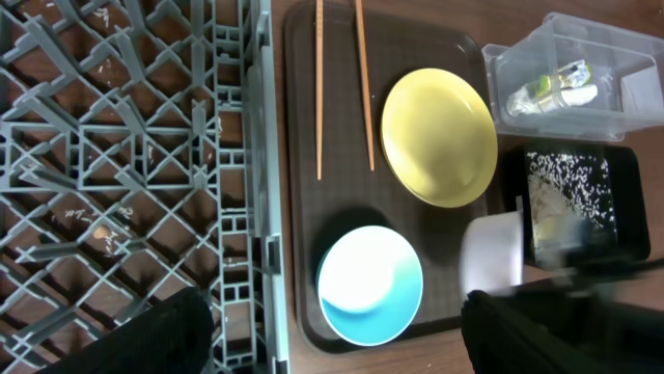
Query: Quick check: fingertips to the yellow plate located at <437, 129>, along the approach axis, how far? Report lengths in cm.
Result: Still 37 cm.
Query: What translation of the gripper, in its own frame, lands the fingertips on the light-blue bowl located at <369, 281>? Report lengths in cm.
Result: Go 4 cm to the right, 20 cm down and 23 cm forward.
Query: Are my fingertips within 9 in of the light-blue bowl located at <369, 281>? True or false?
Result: False.
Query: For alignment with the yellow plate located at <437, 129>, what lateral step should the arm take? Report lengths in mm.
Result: Best guess: 138 mm to the right.
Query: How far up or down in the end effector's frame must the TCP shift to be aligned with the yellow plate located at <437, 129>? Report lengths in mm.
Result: The up/down offset of the yellow plate located at <437, 129> from the tool axis, in the tool frame, is 58 mm down.
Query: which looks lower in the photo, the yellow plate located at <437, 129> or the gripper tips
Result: In the photo, the gripper tips appear lower than the yellow plate located at <437, 129>.
